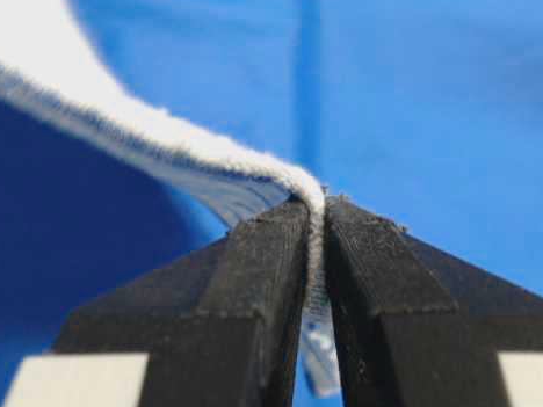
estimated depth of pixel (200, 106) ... 334 millimetres
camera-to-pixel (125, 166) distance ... 317 millimetres
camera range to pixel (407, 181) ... 337 millimetres
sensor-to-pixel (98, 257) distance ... 297 millimetres
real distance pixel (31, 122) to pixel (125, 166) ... 44 millimetres
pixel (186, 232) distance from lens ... 308 millimetres
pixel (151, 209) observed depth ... 311 millimetres
